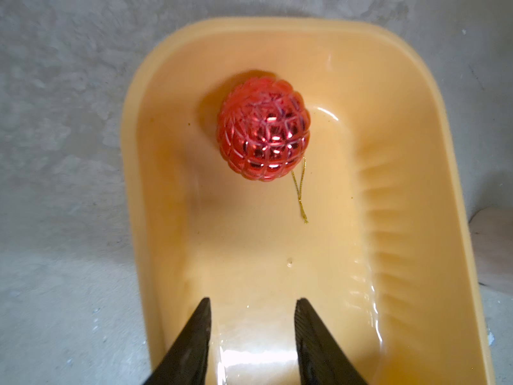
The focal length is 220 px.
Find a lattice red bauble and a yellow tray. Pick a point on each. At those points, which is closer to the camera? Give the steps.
Lattice red bauble: pixel (263, 118), depth ≈ 11.8 cm
Yellow tray: pixel (378, 260), depth ≈ 17.7 cm
Depths: 11.8 < 17.7
Closer: lattice red bauble
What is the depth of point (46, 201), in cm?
12.7
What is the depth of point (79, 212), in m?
0.131
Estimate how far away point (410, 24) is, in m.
0.207
